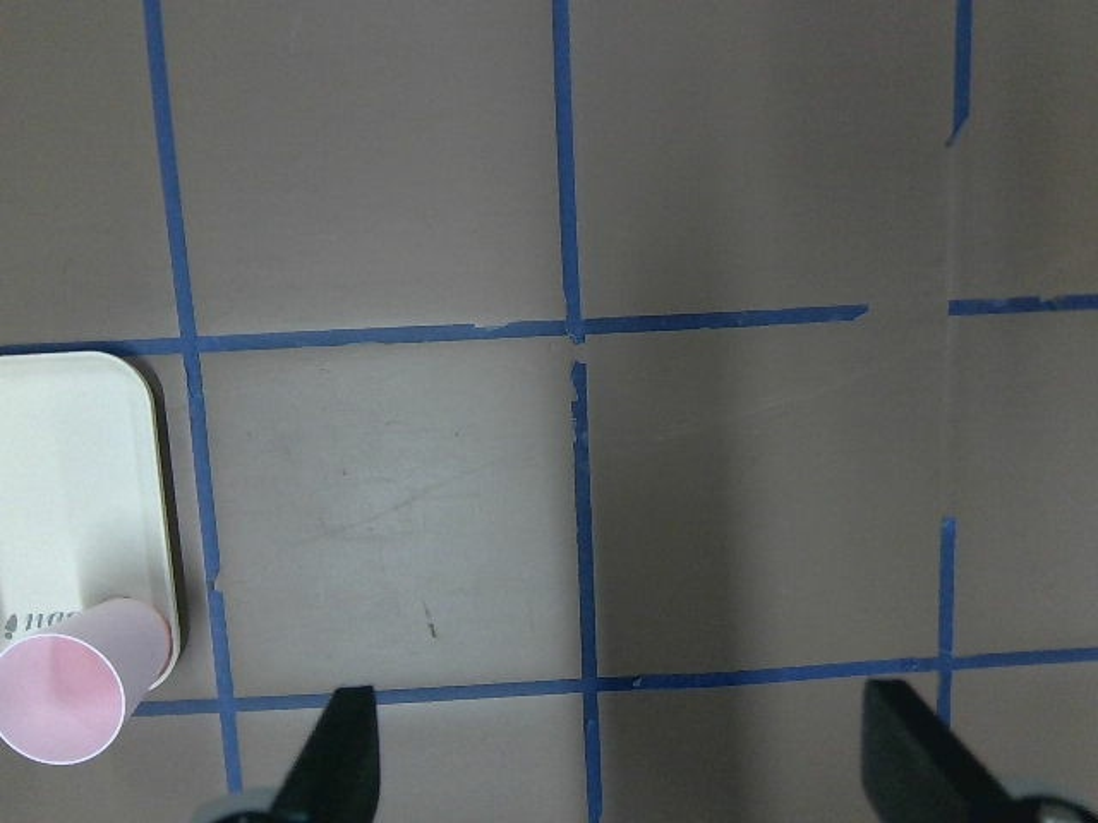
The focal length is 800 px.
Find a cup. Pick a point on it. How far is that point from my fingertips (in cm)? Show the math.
Where the fingertips would meet: pixel (615, 699), depth ~ 16.0 cm
Cup: pixel (78, 676), depth ~ 48.8 cm
Ahead = object depth - fingertip depth = 48.8 - 16.0 = 32.8 cm
Right of the fingertips ~ -30.5 cm
Down from the fingertips ~ 10.4 cm
Distance = sqrt(ahead**2 + right**2 + down**2) = sqrt(32.8**2 + (-30.5)**2 + 10.4**2) = 46.0 cm
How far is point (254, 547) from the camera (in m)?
0.52
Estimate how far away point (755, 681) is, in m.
0.54
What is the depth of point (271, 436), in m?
0.51
